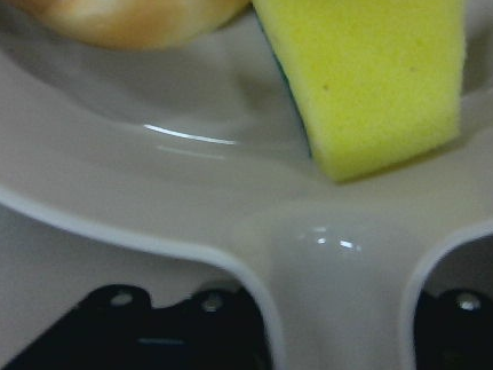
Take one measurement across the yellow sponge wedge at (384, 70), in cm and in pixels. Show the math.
Real size ~ 4.7 cm
Opposite edges: (284, 70), (461, 70)
Apparent size = 461 - 284 = 177 px
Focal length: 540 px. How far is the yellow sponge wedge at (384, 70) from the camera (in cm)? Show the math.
Distance from the camera = focal length * real size / apparent size = 540 * 4.7 / 177 = 14.3 cm
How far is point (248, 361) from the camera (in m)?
0.098
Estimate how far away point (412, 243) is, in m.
0.124
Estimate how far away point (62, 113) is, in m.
0.158
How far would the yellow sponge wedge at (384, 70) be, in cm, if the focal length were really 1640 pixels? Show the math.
Distance from the camera = focal length * real size / apparent size = 1640 * 4.7 / 177 = 43.5 cm
